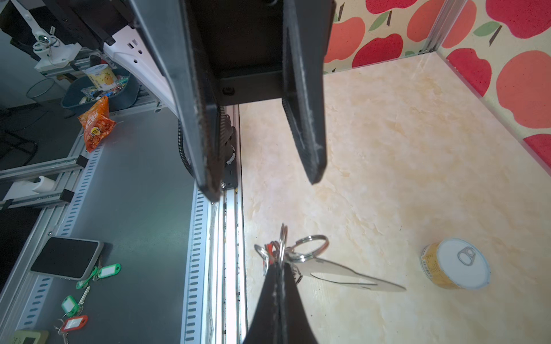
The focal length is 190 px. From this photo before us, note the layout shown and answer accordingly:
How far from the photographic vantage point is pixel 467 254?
1.083 feet

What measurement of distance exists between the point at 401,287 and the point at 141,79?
0.602 m

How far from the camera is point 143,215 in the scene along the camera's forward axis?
1.668 ft

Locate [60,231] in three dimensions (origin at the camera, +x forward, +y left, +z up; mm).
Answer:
(515, 581, -169)

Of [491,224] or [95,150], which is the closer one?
[491,224]

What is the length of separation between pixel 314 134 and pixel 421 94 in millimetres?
698

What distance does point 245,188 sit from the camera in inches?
20.08

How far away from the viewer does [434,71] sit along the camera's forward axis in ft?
2.059

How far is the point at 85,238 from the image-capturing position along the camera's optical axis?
1.630 ft

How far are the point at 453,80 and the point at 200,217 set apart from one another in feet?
2.750

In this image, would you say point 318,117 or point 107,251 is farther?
point 107,251

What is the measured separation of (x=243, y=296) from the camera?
395mm

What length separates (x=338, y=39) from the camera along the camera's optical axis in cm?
65.8

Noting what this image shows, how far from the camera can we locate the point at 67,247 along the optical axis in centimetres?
46.8

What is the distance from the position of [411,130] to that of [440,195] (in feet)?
0.580

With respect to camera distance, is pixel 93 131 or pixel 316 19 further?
pixel 93 131

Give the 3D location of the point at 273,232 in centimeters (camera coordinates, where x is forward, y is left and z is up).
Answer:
(44.8, 1.0, -14.8)
